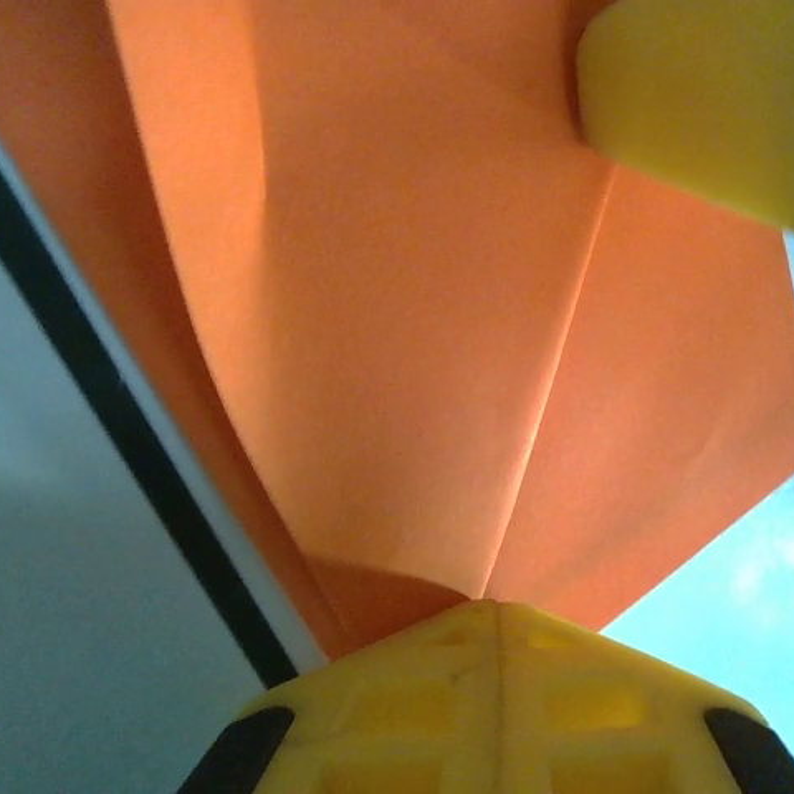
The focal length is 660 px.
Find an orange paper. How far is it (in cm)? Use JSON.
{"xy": [465, 359], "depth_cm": 8.4}
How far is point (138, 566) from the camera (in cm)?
6.8
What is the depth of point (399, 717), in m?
0.071
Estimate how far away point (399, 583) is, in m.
0.085
